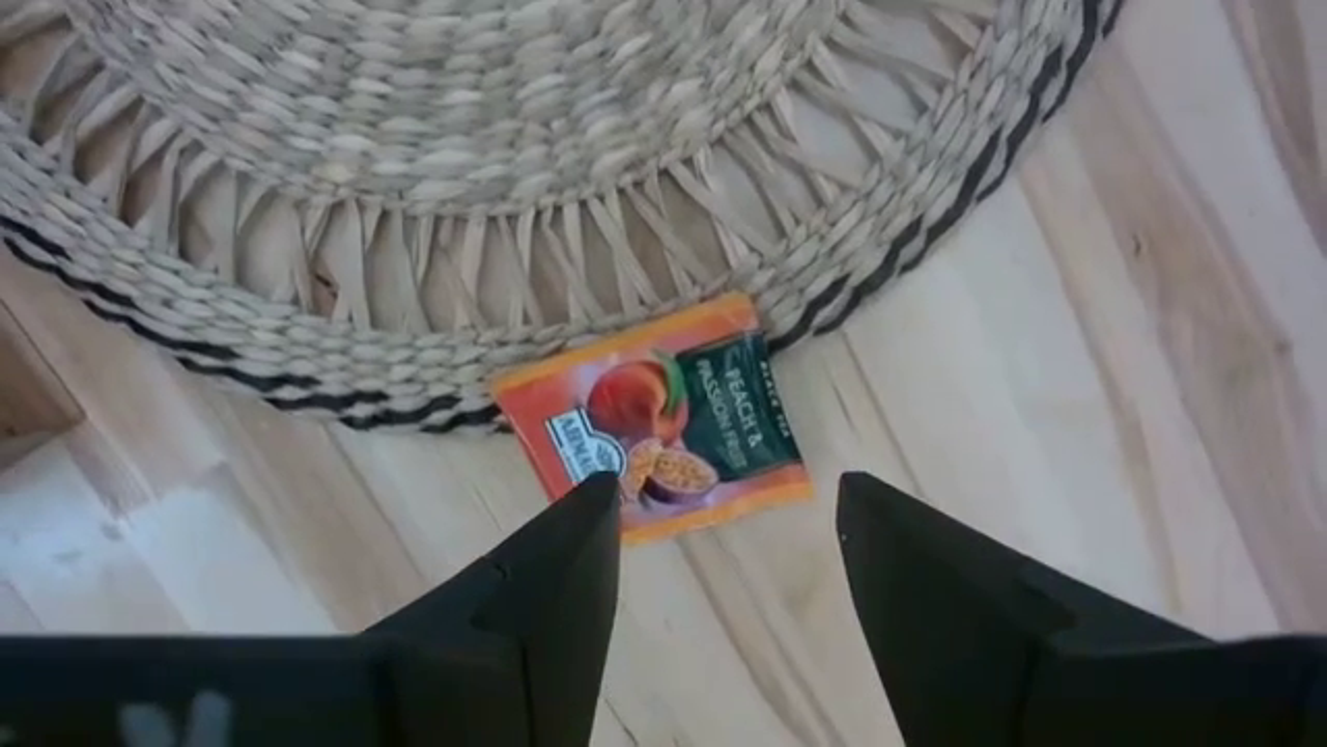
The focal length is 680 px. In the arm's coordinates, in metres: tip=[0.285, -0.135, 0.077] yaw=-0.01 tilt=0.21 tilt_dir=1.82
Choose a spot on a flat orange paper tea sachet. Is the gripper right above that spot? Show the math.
Flat orange paper tea sachet: at (660, 424)
Going straight down, the gripper lands at: (719, 401)
Error right in the picture: about -0.016 m
Error up in the picture: about -0.006 m
Picture right, in the arm's axes = (cos(yaw), sin(yaw)) = (cos(-0.01), sin(-0.01)) = (1.000, -0.010)
Picture up, in the arm's axes = (-sin(yaw), cos(yaw)) = (0.010, 1.000)
Move = error right * picture right + error up * picture up = -0.016 * (1.000, -0.010) + (-0.006) * (0.010, 1.000) = (-0.016, -0.006) m
Goal = tip + move = (0.285, -0.135) + (-0.016, -0.006) = (0.269, -0.141) m
Distance to move = sqrt((-0.016)^2 + (-0.006)^2) = 0.017 m
Lined up (within 0.02 m)? 0.017 < 0.02, so yes
